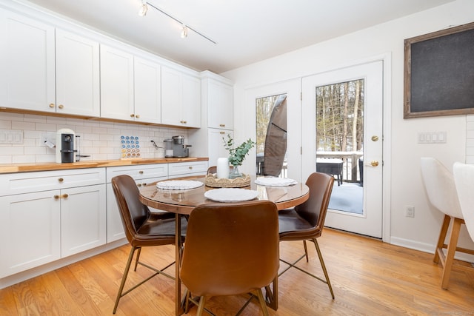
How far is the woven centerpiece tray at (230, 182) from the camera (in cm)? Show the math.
Opposite edges: (205, 180), (250, 180)
Actual size: about 33.0 cm
Size in pixels = 250 - 205 = 45 px
Focal length: about 220 px
Distance = focal length * actual size / size in pixels = 220 * 33.0 / 45 = 161.3 cm
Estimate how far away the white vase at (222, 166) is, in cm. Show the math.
Opposite edges: (223, 157), (223, 178)
Actual size: about 16.9 cm
Size in pixels = 178 - 157 = 21 px
Distance = focal length * actual size / size in pixels = 220 * 16.9 / 21 = 177.0 cm
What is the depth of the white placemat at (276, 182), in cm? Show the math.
Opposite edges: (254, 181), (297, 181)
Actual size: about 34.0 cm
Size in pixels = 297 - 254 = 43 px
Distance = focal length * actual size / size in pixels = 220 * 34.0 / 43 = 174.0 cm
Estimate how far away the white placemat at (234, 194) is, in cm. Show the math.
Opposite edges: (204, 195), (258, 195)
Actual size: about 31.0 cm
Size in pixels = 258 - 204 = 54 px
Distance = focal length * actual size / size in pixels = 220 * 31.0 / 54 = 126.3 cm
